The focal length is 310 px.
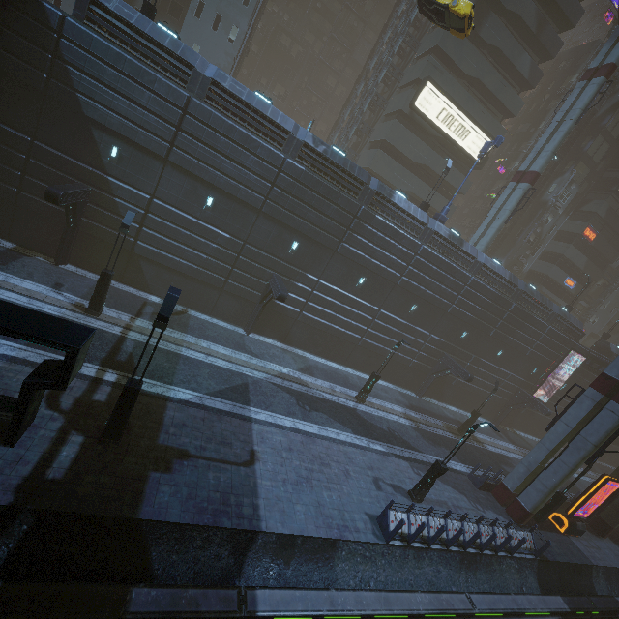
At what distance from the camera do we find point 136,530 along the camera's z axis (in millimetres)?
8836

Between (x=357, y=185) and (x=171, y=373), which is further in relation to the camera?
(x=357, y=185)

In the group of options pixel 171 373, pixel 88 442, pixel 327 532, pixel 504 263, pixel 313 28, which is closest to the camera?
pixel 88 442

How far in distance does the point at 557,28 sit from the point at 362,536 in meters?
48.9

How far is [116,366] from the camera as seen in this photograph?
13.6 metres

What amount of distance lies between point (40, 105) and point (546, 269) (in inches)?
2052

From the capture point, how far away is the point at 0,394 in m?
9.95

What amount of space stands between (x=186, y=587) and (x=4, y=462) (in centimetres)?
597

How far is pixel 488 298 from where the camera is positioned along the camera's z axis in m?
27.6

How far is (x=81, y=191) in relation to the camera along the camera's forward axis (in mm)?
16438

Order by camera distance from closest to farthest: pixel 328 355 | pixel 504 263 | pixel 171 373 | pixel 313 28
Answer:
pixel 171 373
pixel 328 355
pixel 504 263
pixel 313 28

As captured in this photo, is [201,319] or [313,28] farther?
[313,28]

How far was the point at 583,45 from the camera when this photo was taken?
42.1 metres

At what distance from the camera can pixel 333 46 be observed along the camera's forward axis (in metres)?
48.9

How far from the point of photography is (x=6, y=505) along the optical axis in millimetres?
7652

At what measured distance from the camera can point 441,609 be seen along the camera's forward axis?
1158 cm

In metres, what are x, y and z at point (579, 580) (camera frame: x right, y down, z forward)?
(15.89, 15.94, 18.19)

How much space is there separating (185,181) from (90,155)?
493 centimetres

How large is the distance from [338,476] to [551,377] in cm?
3255

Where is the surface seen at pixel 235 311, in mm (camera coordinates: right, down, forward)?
(-5439, 178, 22750)

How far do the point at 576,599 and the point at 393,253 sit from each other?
22.0 meters

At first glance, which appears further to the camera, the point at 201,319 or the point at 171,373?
the point at 201,319

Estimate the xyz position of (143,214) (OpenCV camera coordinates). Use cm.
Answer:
(-1002, -575, 1869)
